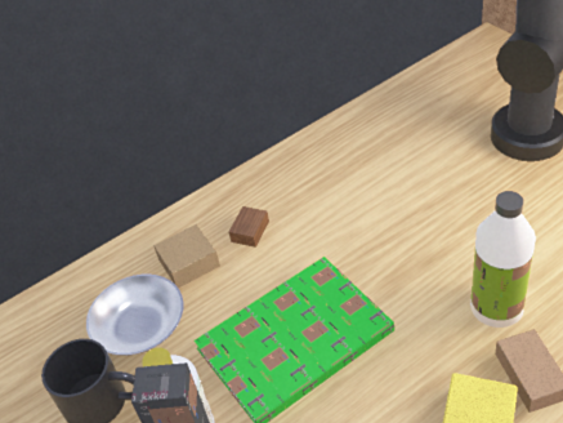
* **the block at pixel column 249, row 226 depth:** 108cm.
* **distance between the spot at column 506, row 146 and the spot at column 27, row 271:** 152cm.
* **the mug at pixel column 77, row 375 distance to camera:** 95cm.
